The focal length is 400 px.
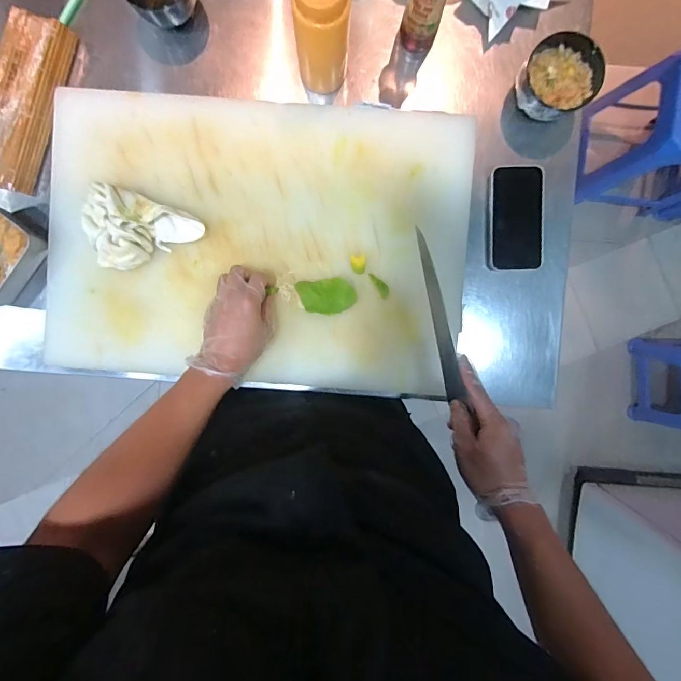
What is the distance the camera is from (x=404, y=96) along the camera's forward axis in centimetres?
57.9

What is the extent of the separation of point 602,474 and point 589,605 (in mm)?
1111

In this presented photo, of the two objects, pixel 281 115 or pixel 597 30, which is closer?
pixel 281 115

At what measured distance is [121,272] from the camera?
0.552 m

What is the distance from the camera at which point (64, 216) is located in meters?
0.548

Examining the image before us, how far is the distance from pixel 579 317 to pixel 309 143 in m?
1.266

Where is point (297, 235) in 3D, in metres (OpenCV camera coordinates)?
(-0.062, -0.151, 0.560)

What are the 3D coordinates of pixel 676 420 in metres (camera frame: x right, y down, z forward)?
(1.003, 0.233, 1.242)

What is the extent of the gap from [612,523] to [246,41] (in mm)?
1386

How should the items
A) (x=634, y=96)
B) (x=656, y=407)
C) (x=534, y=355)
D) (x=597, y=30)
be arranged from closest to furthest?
1. (x=534, y=355)
2. (x=634, y=96)
3. (x=656, y=407)
4. (x=597, y=30)

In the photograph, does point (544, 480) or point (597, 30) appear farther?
point (597, 30)

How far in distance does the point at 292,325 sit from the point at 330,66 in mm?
350

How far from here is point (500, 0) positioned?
0.517 meters

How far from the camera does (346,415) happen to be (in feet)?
1.687

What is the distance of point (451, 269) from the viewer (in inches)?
22.19

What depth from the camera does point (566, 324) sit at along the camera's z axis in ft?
4.826

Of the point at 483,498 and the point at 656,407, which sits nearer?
the point at 483,498

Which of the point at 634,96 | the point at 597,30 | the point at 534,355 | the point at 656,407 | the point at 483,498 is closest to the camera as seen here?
the point at 483,498

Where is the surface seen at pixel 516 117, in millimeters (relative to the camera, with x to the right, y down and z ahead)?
(251, -322, 564)

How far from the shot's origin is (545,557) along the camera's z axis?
41.4cm

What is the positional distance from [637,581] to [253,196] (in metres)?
1.271

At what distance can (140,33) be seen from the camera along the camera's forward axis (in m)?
0.552

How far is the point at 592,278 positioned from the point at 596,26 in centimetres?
111.7
